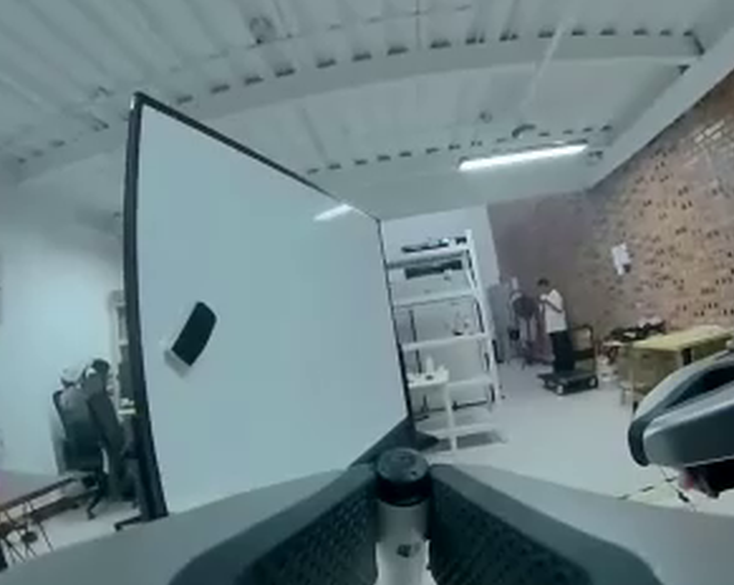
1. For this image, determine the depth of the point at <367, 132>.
3.29 m or so.
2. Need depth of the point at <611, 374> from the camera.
3.94 m or so.
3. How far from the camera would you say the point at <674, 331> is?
Roughly 2.92 m.
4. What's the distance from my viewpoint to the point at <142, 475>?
Close to 0.53 m.
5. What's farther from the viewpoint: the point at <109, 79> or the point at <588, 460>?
Farther: the point at <588, 460>
